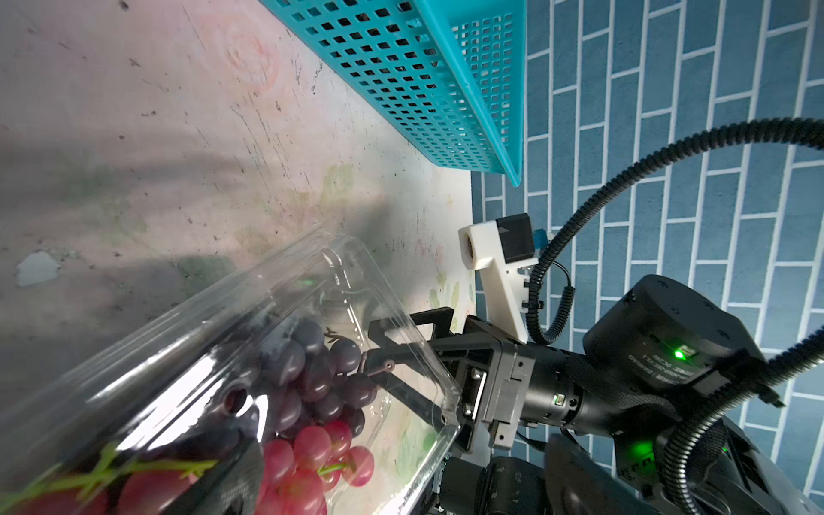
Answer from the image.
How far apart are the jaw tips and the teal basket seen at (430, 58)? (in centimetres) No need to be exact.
19 centimetres

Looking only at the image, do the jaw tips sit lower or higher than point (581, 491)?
higher

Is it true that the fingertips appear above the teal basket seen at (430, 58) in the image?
no

